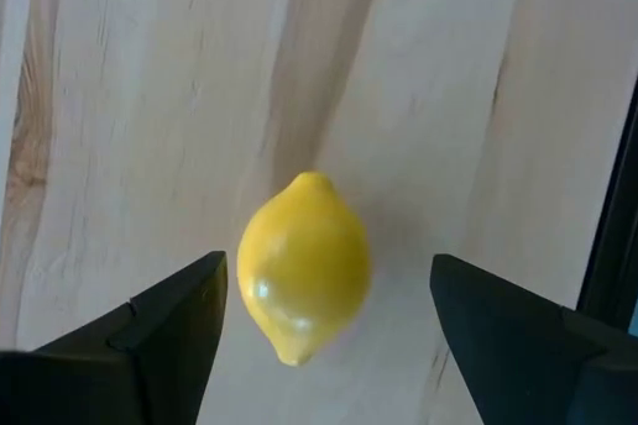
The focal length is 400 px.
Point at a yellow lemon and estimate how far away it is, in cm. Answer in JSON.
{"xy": [304, 267], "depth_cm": 11.7}
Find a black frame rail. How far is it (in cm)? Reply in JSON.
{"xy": [634, 192], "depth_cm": 15.3}
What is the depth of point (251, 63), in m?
0.148
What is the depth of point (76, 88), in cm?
14.8
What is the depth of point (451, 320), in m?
0.092
